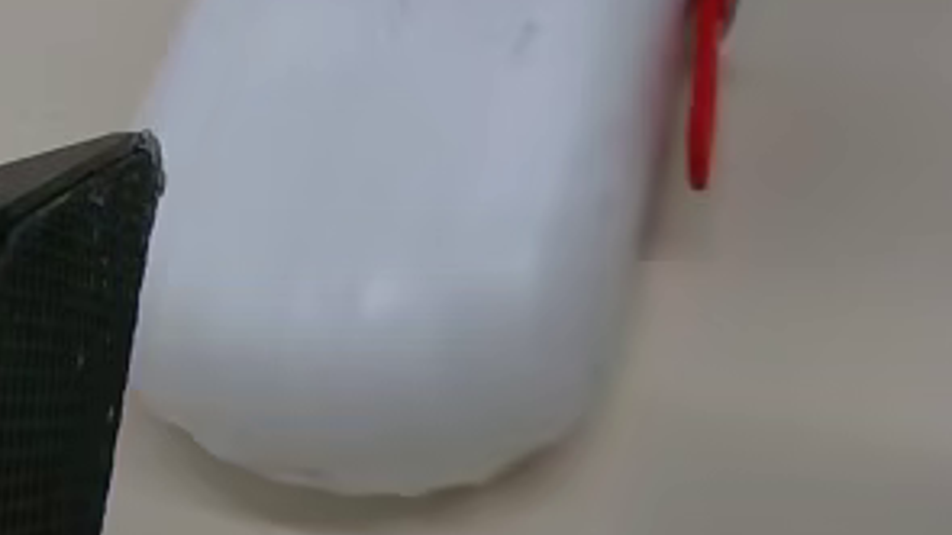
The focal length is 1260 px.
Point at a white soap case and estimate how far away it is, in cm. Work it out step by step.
Location: (408, 107)
Endpoints: (166, 66), (640, 216)
Size in the image = √((640 − 166)² + (216 − 66)²) = 497 px
Real size ≈ 6.5 cm
Depth = focal length × real size / size in the image = 1260 × 6.5 / 497 = 16.5 cm
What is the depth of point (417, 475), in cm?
14.0
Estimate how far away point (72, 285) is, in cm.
8.2
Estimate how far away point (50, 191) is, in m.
0.081
